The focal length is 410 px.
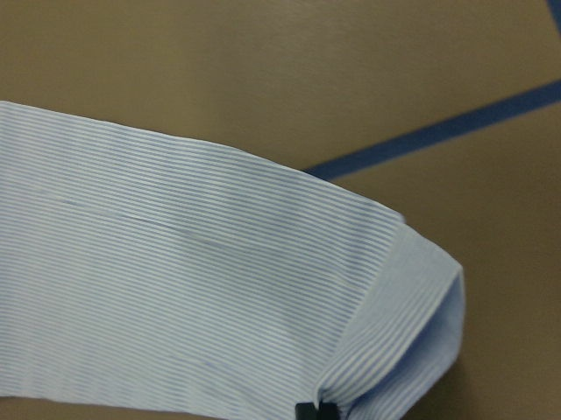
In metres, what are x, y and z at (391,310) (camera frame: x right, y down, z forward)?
(0.048, 0.044, 0.176)

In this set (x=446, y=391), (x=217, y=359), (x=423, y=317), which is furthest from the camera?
(x=217, y=359)

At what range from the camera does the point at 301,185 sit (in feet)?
0.68

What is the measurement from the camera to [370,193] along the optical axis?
0.677ft

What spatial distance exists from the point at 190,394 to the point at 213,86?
6.65 inches

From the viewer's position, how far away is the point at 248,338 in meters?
0.21

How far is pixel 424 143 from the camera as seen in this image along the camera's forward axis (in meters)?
0.20

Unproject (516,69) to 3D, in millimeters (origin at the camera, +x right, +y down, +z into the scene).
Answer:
(114, -67, 195)

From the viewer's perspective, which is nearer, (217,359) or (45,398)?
(217,359)

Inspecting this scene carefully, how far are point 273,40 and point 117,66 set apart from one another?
0.10 m

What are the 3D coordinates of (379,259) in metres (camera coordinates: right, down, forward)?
(0.048, 0.025, 0.200)

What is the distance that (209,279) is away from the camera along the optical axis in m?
0.22

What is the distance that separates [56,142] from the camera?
9.55 inches

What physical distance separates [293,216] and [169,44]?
0.12 metres

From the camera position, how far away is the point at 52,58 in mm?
249

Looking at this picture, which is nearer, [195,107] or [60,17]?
[195,107]

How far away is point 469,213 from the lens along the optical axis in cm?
19.6

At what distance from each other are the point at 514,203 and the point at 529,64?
68 millimetres

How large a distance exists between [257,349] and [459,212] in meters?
0.12

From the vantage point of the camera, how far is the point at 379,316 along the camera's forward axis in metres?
0.18

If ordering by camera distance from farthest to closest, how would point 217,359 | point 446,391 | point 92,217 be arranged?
point 92,217, point 217,359, point 446,391

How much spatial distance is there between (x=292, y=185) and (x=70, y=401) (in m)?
0.18

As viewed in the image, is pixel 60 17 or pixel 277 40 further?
pixel 60 17
